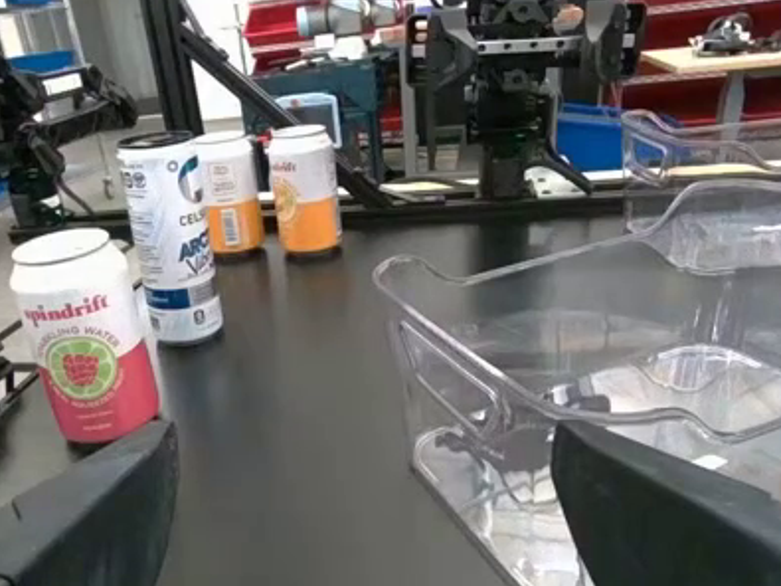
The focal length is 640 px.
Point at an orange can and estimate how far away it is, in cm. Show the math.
Position in the image: (301, 153)
Edge pixels: (297, 128), (314, 253)
Span in pixels = sqrt((314 - 297)^2 + (253 - 128)^2) = 126 px
Physical span ≈ 12.4 cm
Depth = focal length * physical span / span in pixels = 640 * 12.4 / 126 = 63.0 cm
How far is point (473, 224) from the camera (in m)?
0.704
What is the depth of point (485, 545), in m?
0.289
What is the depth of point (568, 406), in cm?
38.1
